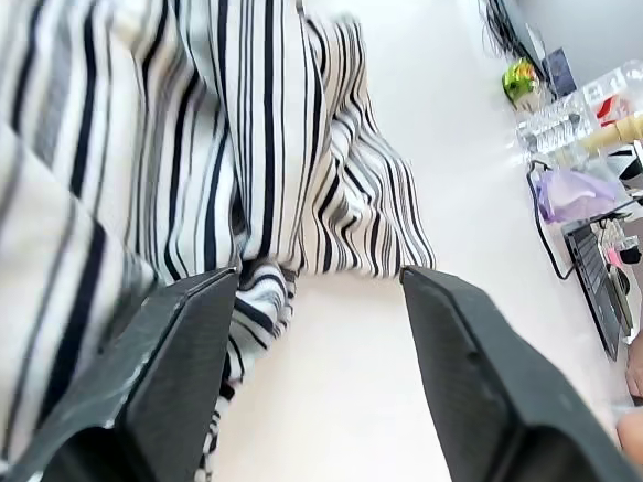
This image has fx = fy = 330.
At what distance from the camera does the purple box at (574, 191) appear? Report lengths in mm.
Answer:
I'd say 532 mm.
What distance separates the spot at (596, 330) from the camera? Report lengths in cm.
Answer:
58.1 cm, roughly.
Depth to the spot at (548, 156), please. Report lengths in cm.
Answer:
Its depth is about 60.3 cm.
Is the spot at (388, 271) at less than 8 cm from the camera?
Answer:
No.
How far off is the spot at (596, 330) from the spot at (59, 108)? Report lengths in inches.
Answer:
Straight line: 30.1 in.
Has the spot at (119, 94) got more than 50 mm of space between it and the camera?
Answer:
Yes.
